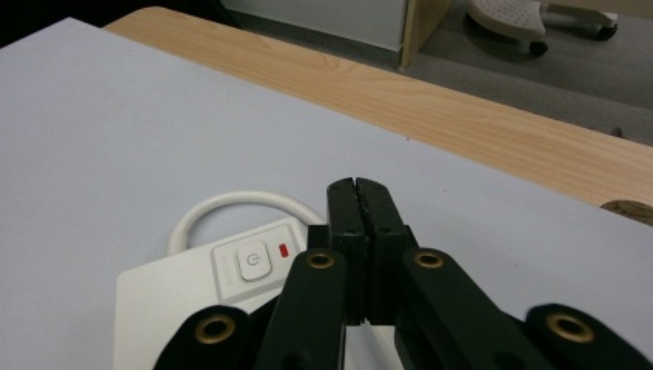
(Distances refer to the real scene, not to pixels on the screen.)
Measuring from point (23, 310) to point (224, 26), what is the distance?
0.33 m

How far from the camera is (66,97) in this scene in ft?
0.91

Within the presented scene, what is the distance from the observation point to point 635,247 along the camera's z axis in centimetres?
17.2

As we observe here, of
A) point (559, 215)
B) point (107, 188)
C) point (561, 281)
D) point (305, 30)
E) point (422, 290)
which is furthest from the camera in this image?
point (305, 30)

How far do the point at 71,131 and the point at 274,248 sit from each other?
8.14 inches

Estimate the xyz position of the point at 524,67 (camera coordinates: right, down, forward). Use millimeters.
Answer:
(812, -481, 1360)

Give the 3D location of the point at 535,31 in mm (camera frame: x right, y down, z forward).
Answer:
(844, -617, 1340)

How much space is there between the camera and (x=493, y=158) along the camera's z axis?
0.24 meters

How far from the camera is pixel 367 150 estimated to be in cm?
22.3

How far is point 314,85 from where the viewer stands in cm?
30.4

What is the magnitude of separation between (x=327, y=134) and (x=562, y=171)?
6.53 inches

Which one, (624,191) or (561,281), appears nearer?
(561,281)

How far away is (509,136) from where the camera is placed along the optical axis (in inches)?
10.06

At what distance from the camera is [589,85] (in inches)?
49.91

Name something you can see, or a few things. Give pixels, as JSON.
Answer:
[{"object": "power strip", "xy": [193, 307]}]

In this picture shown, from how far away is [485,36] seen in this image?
151.9cm

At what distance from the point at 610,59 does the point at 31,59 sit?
6.008 feet

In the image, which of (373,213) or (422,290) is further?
(373,213)
